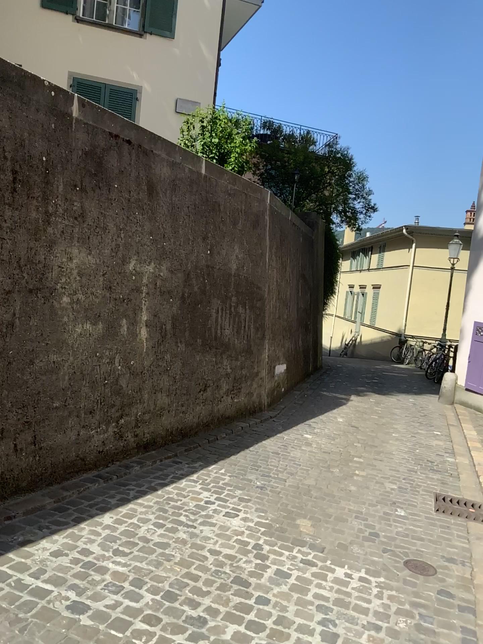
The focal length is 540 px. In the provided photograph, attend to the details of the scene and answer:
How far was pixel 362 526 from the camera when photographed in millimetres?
3533

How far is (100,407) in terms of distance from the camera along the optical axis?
3.90m

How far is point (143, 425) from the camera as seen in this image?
438 centimetres

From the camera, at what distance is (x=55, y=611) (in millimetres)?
2205

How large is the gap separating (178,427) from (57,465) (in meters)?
1.47

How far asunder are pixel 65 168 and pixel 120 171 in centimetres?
59

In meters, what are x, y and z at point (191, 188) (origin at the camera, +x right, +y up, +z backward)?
(-0.48, 1.22, -4.98)

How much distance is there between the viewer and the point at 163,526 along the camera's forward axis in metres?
3.12

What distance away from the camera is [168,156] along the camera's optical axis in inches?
185

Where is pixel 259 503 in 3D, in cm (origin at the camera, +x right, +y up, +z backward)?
(11, -125, -368)

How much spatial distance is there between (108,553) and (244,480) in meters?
1.54

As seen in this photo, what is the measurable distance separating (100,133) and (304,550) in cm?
304

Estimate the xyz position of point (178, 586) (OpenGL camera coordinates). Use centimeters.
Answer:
(-30, -124, -251)

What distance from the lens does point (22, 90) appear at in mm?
3125

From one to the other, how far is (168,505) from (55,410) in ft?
3.13

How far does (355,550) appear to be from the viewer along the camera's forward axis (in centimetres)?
317

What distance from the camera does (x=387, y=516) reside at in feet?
12.2

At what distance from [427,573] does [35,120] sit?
11.4 ft
